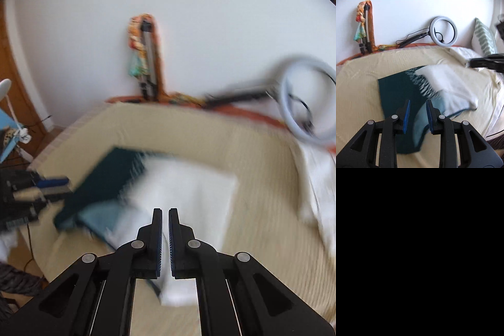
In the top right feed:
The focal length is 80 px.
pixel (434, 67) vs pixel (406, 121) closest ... pixel (406, 121)
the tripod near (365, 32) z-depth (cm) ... 29
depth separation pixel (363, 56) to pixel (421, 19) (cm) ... 6
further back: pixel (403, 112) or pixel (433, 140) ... pixel (433, 140)
